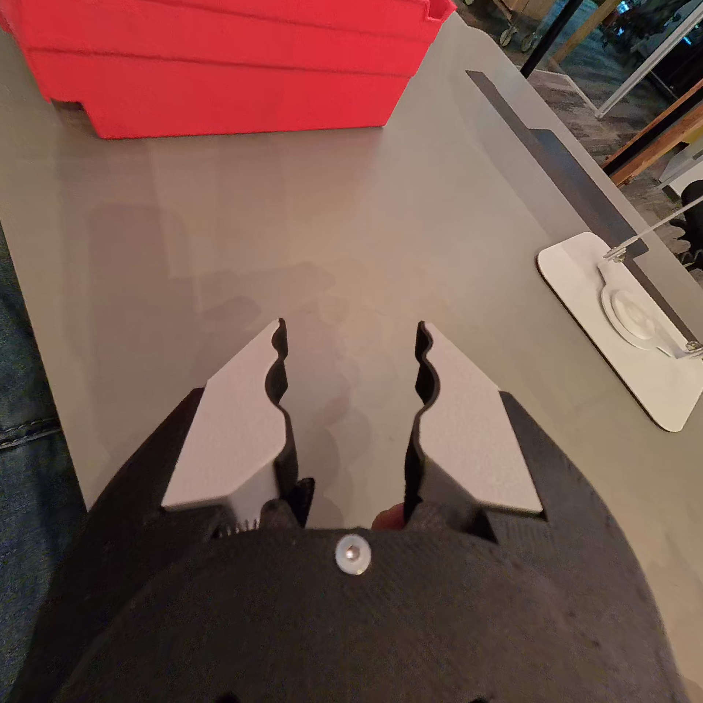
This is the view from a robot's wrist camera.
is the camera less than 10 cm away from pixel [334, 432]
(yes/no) no
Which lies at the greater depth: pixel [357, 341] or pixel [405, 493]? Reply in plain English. Of pixel [357, 341] and pixel [405, 493], the more distant from the viewpoint is pixel [357, 341].
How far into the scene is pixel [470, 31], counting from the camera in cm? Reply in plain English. Measured from the camera, pixel [470, 31] is 55.1 cm away.
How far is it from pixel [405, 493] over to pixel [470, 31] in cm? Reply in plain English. Pixel [405, 493] and pixel [470, 31] sit about 80.2 cm from each other.
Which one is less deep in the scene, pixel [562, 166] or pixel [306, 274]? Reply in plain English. In the depth comparison of pixel [562, 166] and pixel [306, 274], the closer one is pixel [306, 274].
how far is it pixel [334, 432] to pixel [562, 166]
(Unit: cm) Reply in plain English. The direct distance between pixel [334, 432] and pixel [562, 166] works out to 55.0 cm.
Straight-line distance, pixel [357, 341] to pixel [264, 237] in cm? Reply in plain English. The Euclidean distance from pixel [357, 341] to pixel [264, 237] measures 10.3 cm.
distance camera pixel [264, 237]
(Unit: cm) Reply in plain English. The distance from the camera to pixel [264, 237] comes out to 21.8 cm.
